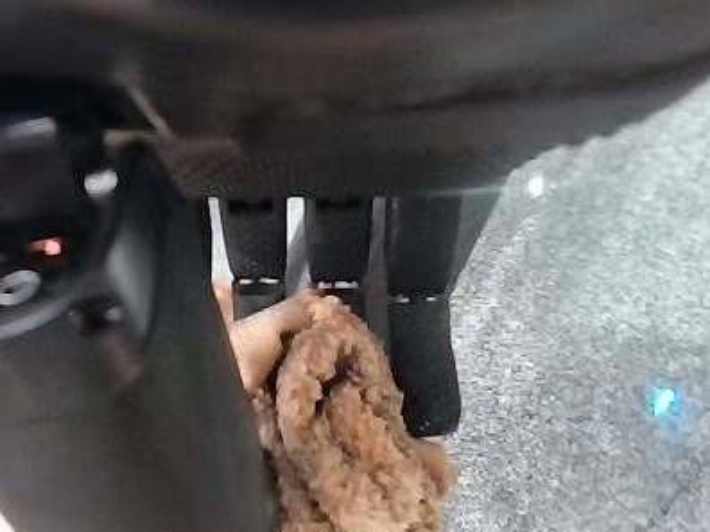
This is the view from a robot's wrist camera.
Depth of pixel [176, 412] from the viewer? about 6.2 cm
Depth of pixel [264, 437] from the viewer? about 10.9 cm
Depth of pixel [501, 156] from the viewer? about 6.7 cm
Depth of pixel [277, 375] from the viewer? about 11.9 cm
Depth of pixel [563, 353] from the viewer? about 49.3 cm
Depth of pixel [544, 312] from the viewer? about 51.1 cm
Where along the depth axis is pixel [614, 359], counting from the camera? about 47.3 cm
